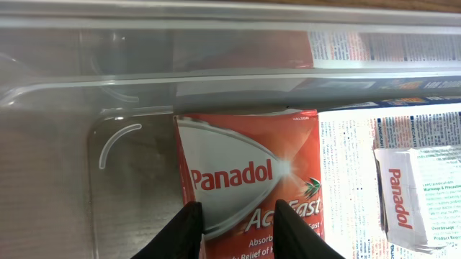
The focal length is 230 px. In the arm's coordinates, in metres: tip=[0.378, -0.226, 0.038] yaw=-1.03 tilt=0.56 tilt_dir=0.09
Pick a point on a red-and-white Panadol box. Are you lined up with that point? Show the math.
Red-and-white Panadol box: pixel (250, 155)
Going straight down, the gripper lands at: (229, 212)
Offset right in the image ≈ 0.009 m
Offset up in the image ≈ 0.023 m
Image right, in the arm's axes = (cos(yaw), sin(yaw)) = (cos(-1.03), sin(-1.03)) = (0.515, -0.857)
Image up, in the arm's axes = (-sin(yaw), cos(yaw)) = (0.857, 0.515)
Move = offset right * image right + offset up * image up = 0.009 * (0.515, -0.857) + 0.023 * (0.857, 0.515) = (0.024, 0.004) m
Goal = tip + move = (0.378, -0.226) + (0.024, 0.004) = (0.402, -0.222) m
Distance to move = sqrt(0.024^2 + 0.004^2) = 0.024 m
Lined up (within 0.02 m)? 0.024 >= 0.02, so no
